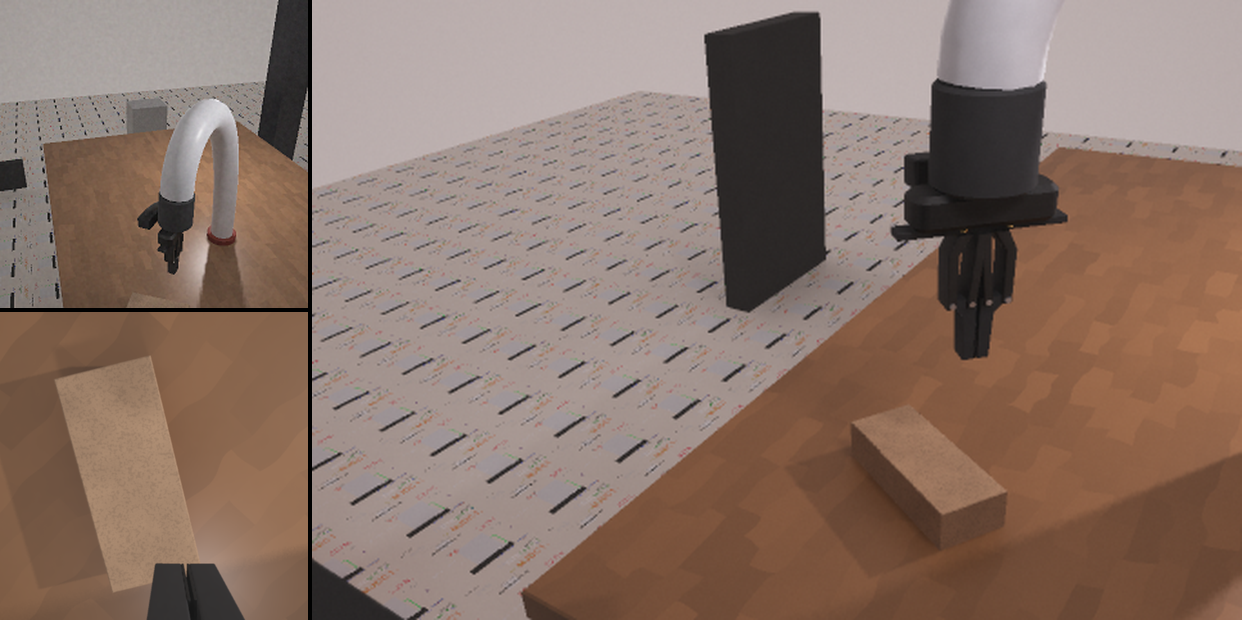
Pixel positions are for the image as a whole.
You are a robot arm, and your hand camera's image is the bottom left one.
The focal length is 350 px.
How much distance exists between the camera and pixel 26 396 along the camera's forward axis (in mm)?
256

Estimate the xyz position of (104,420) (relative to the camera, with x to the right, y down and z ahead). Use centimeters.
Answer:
(-3.1, -2.9, 22.1)

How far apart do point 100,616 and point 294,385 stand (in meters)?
0.228

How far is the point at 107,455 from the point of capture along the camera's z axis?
0.223 metres

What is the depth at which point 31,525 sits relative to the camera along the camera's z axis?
267 mm

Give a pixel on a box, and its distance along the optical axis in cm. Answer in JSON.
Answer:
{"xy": [127, 469], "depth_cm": 22.4}

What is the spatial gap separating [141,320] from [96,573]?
0.191m

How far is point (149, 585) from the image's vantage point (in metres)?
0.271

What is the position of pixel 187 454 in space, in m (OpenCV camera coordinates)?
(0.025, -0.008, 0.259)

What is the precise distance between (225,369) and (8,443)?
167 mm

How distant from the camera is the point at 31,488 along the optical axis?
0.263m

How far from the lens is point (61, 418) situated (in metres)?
0.257

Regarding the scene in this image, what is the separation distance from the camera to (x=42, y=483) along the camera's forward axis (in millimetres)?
263

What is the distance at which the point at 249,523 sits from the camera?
265 mm

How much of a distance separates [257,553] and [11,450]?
201 mm

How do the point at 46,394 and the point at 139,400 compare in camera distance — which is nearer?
the point at 139,400
